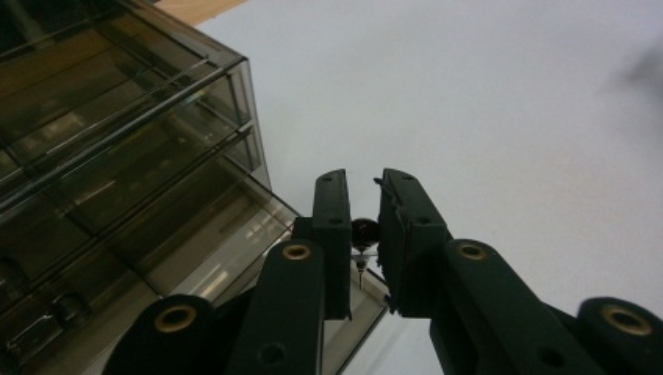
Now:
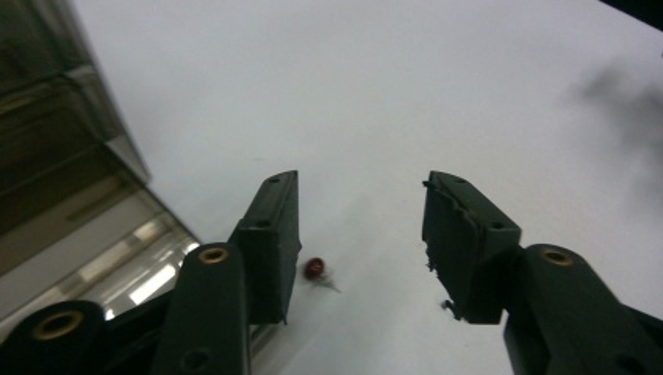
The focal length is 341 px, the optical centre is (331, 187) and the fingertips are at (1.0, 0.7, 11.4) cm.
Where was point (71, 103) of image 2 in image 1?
[238, 149]
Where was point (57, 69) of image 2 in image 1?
[236, 127]
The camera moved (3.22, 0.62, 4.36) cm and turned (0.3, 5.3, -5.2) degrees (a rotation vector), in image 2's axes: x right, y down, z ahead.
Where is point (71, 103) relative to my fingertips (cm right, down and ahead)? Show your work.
Same point in image 1: (238, 149)
Lens distortion: small
With the camera's turn undone = (238, 149) rotated by (-0.3, -5.3, 5.2) degrees = (207, 140)
Shift in x = 207 - 71 = 136 px
Pixels from centre = 207 - 331 = -124 px
Depth = (focal length * move right - pixels from centre * move ahead) / shift = (341 * 3.22 - (-124) * 4.36) / 136 = (1098.02 - (-540.64)) / 136 = 1638.66 / 136 = 12.0 cm
Right of the camera: about -9.3 cm
Down from the camera: about -3.0 cm
Offset = (right, down, depth) - fingertips = (-9.3, -3.0, 12.0) - (1.0, 0.7, 11.4) = (-10.3, -3.7, 0.6) cm
Would the fingertips close on that exact spot? no
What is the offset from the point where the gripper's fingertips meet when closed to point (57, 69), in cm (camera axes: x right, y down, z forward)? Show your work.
Same point in image 1: (236, 127)
Lens distortion: small
With the camera's turn undone = (236, 127) rotated by (-0.3, -5.3, 5.2) degrees = (207, 117)
Shift in x = 207 - 57 = 150 px
Pixels from centre = 207 - 331 = -124 px
Depth = (focal length * move right - pixels from centre * move ahead) / shift = (341 * 3.22 - (-124) * 4.36) / 150 = (1098.02 - (-540.64)) / 150 = 1638.66 / 150 = 10.9 cm
Right of the camera = (x - centre x) * depth / focal length = (57 - 331) * 10.9 / 341 = -8.8 cm
Down from the camera = (y - centre y) * depth / focal length = (69 - 187) * 10.9 / 341 = -3.8 cm
Offset = (right, down, depth) - fingertips = (-8.8, -3.8, 10.9) - (1.0, 0.7, 11.4) = (-9.8, -4.5, -0.5) cm
Would the fingertips close on that exact spot? no
